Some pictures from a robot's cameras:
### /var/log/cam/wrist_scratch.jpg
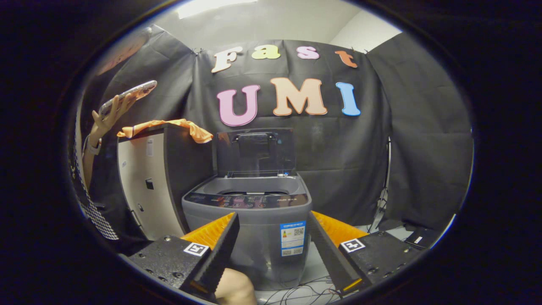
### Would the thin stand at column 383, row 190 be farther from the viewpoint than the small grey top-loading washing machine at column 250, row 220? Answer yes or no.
yes

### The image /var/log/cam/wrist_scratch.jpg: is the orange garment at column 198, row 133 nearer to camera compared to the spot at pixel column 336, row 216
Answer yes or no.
yes

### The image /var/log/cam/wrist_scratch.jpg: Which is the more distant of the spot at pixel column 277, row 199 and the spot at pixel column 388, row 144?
spot at pixel column 388, row 144

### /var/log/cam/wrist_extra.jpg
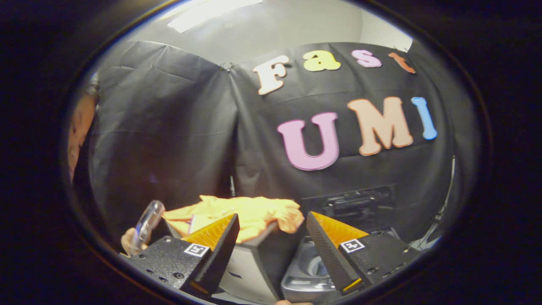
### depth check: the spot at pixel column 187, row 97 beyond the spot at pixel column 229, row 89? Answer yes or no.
no

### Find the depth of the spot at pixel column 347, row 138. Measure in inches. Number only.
22.4

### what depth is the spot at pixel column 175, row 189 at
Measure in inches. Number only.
18.4

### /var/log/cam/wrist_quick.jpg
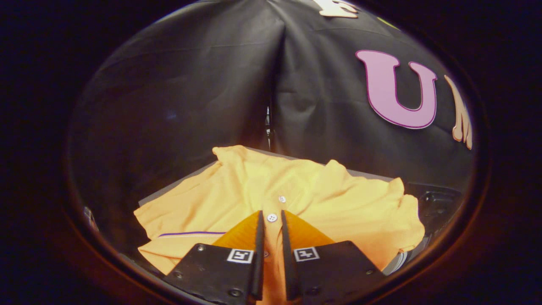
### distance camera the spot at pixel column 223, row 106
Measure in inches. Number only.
13.0

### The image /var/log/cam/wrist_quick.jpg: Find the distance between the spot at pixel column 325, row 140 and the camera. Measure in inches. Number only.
19.5

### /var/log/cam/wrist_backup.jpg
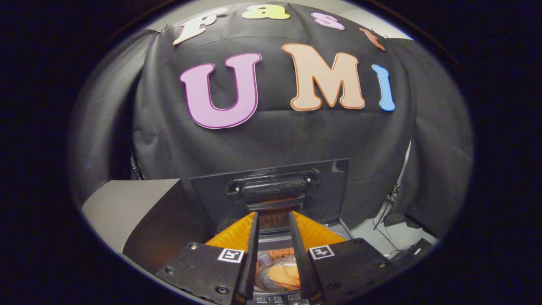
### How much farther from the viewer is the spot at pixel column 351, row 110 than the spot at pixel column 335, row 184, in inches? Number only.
5.5

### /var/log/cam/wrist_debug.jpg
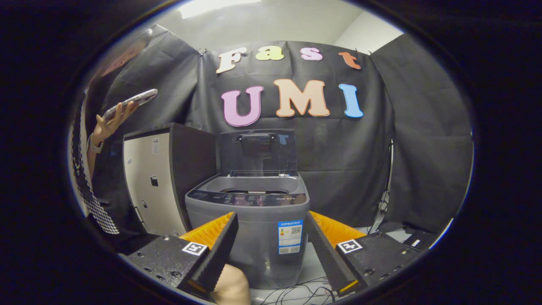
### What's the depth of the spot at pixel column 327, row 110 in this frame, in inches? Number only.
30.8

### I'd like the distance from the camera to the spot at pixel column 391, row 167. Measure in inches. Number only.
32.8

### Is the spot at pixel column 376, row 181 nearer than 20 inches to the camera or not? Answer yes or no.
no

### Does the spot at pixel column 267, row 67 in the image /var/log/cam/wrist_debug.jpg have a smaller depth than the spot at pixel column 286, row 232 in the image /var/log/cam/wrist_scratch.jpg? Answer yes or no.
no

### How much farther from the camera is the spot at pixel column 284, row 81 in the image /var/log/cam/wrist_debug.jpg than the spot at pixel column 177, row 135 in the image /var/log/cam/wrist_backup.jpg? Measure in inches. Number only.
12.9

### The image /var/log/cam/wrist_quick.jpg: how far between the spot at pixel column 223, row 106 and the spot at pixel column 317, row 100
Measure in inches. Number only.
12.4

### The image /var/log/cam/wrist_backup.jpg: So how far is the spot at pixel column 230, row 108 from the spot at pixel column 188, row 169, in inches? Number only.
13.3

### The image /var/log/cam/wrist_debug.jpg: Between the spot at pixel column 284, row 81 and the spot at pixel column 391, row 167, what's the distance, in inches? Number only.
43.5

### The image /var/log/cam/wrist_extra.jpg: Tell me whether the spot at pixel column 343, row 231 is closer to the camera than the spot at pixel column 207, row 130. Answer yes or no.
yes

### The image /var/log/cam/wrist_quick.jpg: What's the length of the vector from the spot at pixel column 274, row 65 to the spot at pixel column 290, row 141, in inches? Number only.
13.2

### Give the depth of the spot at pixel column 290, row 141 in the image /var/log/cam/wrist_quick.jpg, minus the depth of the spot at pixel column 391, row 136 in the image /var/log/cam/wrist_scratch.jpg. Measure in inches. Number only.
-10.9

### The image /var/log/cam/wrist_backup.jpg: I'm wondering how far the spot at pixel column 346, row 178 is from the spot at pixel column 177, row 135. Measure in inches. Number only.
23.8

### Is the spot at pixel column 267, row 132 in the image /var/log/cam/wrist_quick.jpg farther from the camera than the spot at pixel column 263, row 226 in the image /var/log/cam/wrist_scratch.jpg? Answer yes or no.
yes

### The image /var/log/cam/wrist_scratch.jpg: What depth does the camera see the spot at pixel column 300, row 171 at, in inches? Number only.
32.1

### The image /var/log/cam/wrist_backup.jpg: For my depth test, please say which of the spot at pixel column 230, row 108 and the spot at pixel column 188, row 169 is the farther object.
spot at pixel column 188, row 169

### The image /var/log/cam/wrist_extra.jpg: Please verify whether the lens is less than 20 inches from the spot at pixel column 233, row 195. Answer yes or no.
no

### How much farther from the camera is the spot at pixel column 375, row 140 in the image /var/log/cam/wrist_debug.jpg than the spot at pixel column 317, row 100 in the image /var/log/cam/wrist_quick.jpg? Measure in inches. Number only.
14.0

